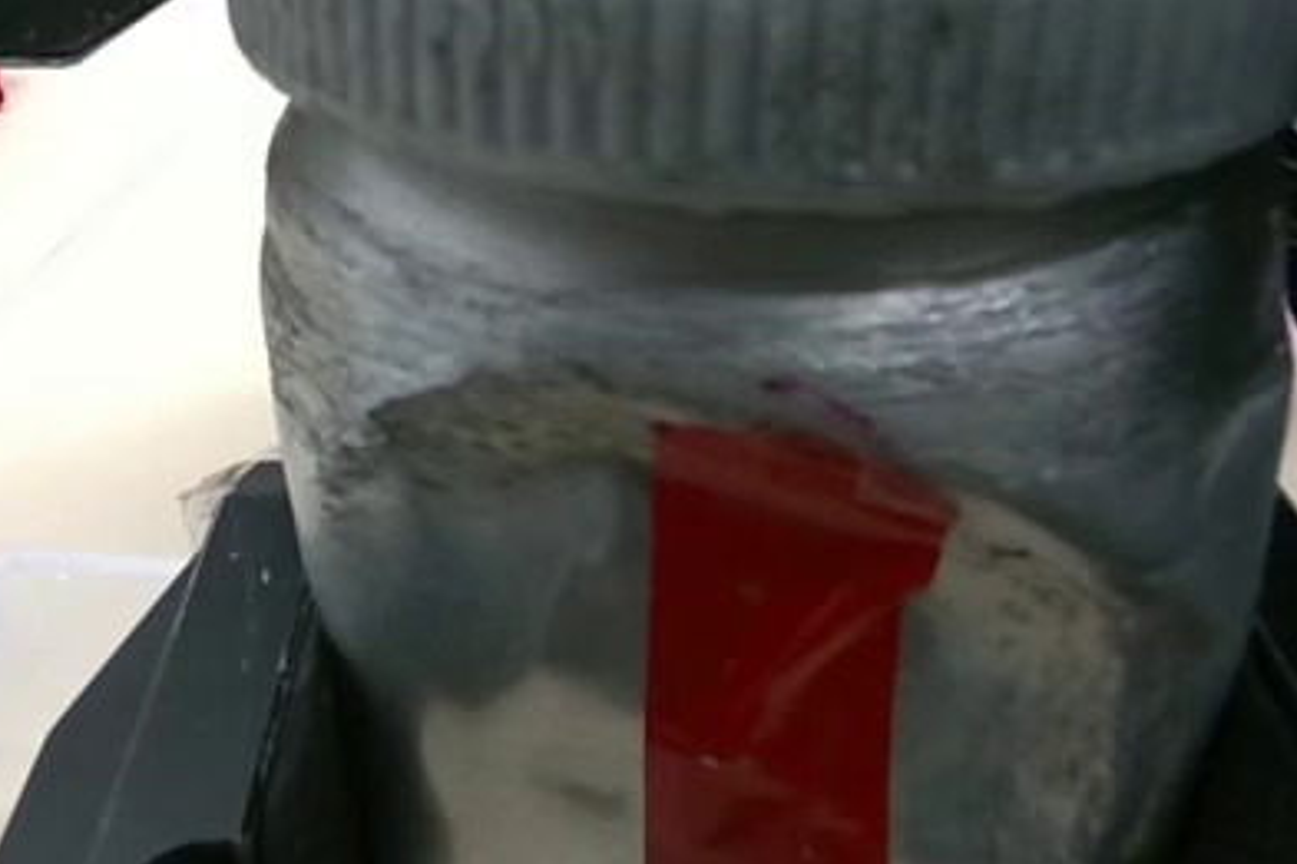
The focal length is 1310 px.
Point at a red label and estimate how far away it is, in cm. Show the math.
Pixel: (772, 640)
Edges: (648, 779), (889, 789)
Size in the image = √((889 - 648)² + (789 - 779)²) = 241 px
Actual size ≈ 1.1 cm
Distance = focal length × actual size / size in the image = 1310 × 1.1 / 241 = 6.0 cm
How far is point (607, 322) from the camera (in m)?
0.054
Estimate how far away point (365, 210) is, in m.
0.057
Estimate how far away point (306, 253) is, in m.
0.060
